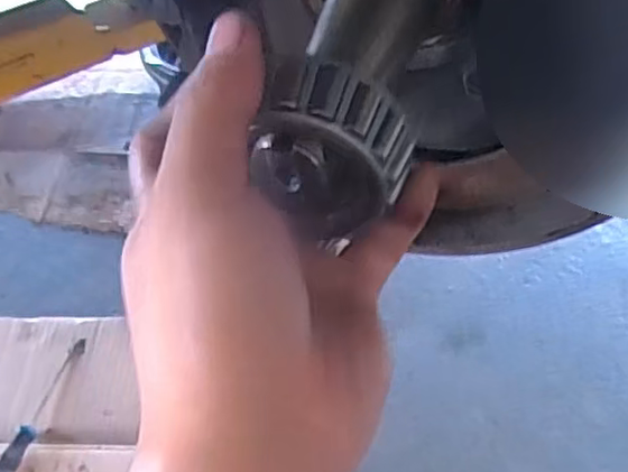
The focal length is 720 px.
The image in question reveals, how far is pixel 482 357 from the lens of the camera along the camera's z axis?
2.716 ft

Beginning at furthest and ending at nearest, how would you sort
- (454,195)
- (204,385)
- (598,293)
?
1. (598,293)
2. (454,195)
3. (204,385)

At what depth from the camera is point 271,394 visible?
18.1cm

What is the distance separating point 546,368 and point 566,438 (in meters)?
0.091

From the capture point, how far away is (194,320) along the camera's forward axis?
179 mm

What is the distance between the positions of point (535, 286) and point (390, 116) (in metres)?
0.733

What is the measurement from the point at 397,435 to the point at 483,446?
99mm

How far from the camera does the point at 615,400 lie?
2.559 feet

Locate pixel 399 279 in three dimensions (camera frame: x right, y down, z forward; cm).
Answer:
(11.4, 5.9, 94.7)

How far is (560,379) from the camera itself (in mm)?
803

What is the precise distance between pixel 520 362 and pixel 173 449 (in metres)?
0.702

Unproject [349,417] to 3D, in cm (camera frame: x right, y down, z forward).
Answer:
(1.0, 5.1, 19.7)

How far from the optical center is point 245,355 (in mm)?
179

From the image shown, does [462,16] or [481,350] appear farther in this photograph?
[481,350]

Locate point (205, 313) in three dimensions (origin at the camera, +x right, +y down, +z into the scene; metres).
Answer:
(-0.027, 0.019, 0.179)

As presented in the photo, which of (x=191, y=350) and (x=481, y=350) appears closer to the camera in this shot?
(x=191, y=350)

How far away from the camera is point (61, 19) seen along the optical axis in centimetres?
69.2

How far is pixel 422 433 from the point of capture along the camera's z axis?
0.790m

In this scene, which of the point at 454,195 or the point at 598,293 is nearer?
the point at 454,195

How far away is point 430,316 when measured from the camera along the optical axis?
2.929ft

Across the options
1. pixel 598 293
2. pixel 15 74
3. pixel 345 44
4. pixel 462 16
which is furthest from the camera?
pixel 598 293

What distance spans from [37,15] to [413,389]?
55.8 cm

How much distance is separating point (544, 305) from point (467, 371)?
0.141 m
